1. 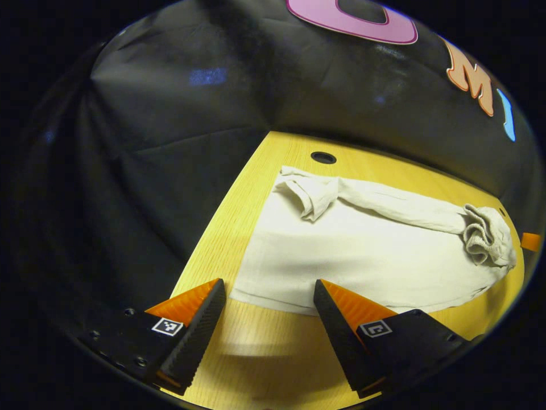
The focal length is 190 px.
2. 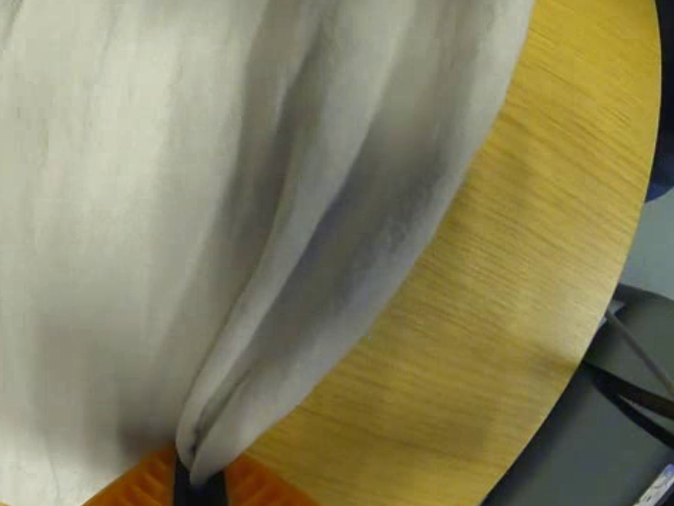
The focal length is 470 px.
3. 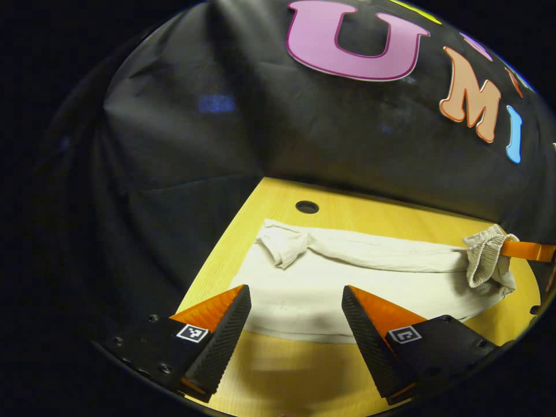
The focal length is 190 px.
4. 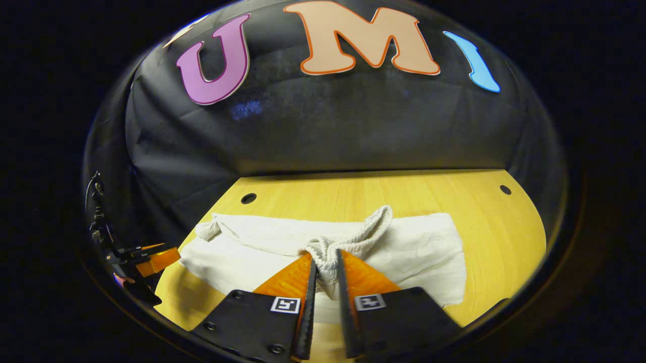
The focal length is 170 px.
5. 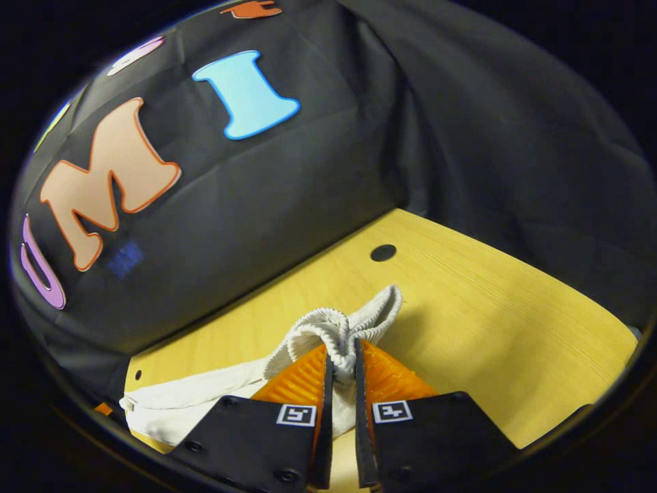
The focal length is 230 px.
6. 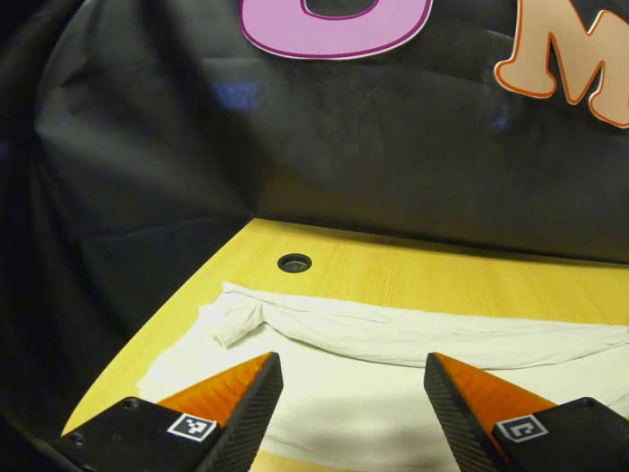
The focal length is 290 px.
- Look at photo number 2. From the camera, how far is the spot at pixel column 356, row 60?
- Estimated at 0.129 metres.
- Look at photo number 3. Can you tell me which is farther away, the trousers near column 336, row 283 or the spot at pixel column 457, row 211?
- The spot at pixel column 457, row 211, it's more distant.
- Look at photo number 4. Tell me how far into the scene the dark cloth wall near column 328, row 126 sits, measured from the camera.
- 0.404 metres from the camera.
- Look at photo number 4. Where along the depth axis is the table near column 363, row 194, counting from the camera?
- Close to 0.425 metres.
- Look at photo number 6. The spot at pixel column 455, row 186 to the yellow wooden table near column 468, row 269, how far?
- 0.149 metres
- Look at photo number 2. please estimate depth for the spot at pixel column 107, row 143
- It's about 0.124 metres away.
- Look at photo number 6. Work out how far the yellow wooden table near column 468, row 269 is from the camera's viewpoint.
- It's roughly 0.401 metres from the lens.
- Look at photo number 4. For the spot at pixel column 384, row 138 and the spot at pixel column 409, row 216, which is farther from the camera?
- Looks like the spot at pixel column 384, row 138.
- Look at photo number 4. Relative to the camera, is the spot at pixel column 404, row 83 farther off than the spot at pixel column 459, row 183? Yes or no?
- no
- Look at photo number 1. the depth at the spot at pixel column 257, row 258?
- The depth is 0.176 metres.
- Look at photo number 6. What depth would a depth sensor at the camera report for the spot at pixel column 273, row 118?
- 0.395 metres from the camera.
